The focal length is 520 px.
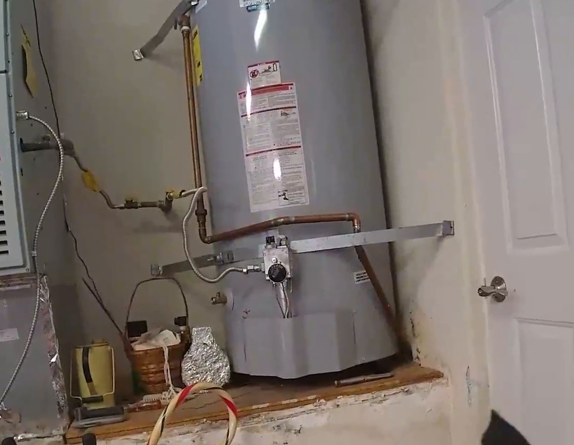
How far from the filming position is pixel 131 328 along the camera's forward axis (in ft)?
5.743

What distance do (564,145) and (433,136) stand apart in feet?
1.678

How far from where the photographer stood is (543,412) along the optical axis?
116.6cm

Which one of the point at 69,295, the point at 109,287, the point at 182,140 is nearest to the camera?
the point at 69,295

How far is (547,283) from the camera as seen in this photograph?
1156mm

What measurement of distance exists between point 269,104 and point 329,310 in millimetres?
663

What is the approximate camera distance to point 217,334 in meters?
1.862

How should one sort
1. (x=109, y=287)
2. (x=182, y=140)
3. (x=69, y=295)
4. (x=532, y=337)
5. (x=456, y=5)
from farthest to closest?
(x=182, y=140) > (x=109, y=287) > (x=69, y=295) > (x=456, y=5) > (x=532, y=337)

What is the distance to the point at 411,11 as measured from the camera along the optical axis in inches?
65.32

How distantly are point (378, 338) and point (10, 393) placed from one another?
113.2 cm

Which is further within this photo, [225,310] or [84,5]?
[84,5]

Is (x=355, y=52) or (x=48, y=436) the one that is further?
(x=355, y=52)

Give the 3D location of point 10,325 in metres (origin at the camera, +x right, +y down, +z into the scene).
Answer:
(-0.779, 0.269, 1.395)

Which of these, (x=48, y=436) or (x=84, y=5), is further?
(x=84, y=5)

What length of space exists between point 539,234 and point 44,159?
52.94 inches

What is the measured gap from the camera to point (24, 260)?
1290 millimetres

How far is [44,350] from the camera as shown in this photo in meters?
1.407

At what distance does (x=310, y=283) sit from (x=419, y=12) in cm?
89.9

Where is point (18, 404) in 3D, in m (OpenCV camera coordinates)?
(-0.767, 0.489, 1.362)

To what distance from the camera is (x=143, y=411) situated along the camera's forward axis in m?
1.427

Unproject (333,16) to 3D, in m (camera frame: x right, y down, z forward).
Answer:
(0.150, -0.684, 1.745)

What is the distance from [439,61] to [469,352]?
0.866 m

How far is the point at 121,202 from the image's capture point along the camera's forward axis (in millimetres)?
2033
